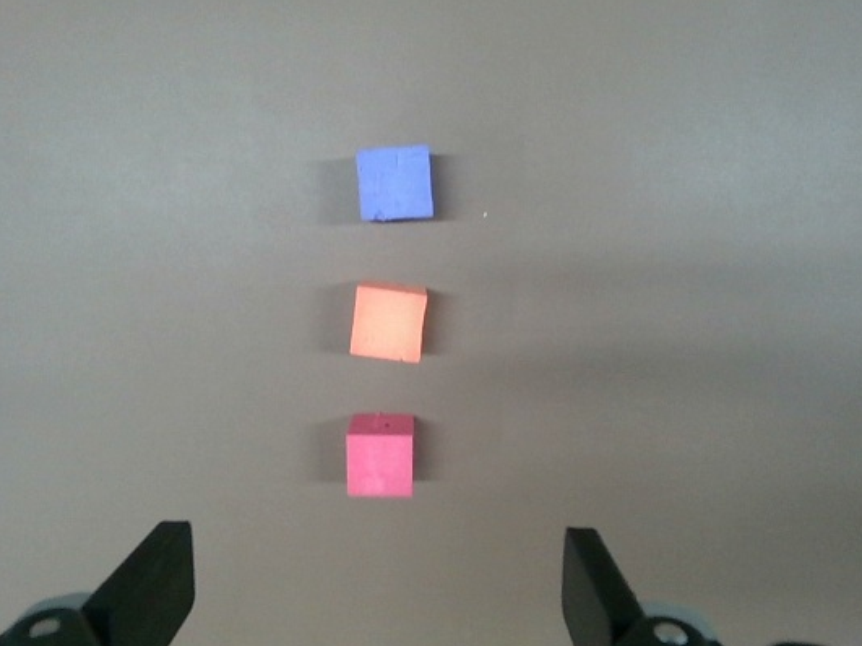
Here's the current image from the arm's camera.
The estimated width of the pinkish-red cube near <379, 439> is 6 cm.
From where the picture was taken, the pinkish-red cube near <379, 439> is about 57 cm away.
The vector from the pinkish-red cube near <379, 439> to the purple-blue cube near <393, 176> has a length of 23 cm.
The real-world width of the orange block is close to 6 cm.
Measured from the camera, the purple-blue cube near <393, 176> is 53 cm away.
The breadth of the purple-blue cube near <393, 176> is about 6 cm.
